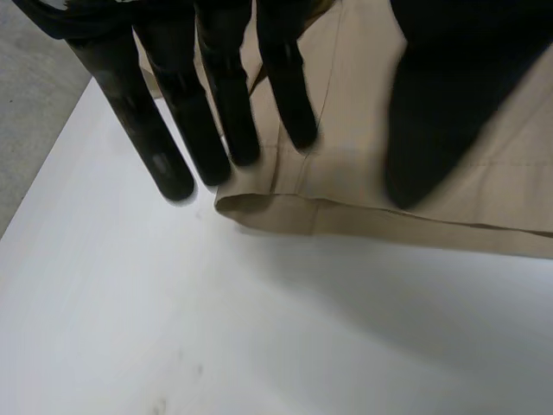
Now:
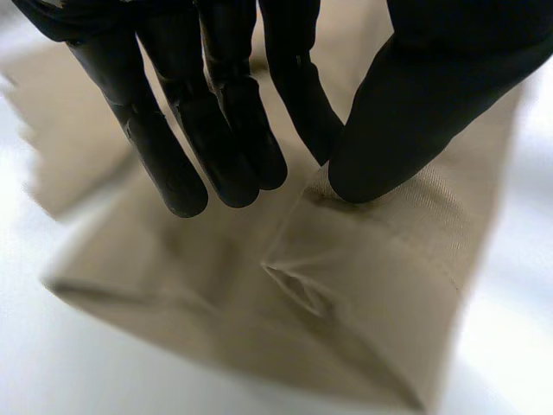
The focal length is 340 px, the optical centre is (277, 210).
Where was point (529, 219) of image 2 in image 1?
out of view
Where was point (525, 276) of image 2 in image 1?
out of view
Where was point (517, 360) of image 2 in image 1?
out of view
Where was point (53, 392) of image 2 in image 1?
[292, 363]
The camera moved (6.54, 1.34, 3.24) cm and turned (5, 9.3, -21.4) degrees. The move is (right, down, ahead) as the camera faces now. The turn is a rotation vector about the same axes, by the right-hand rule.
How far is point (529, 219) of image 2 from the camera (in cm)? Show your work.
Match in image 1: out of view, so can't triangulate
Estimated depth ≈ 26.4 cm
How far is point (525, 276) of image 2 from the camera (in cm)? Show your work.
Match in image 1: out of view, so can't triangulate
Estimated depth ≈ 23.9 cm
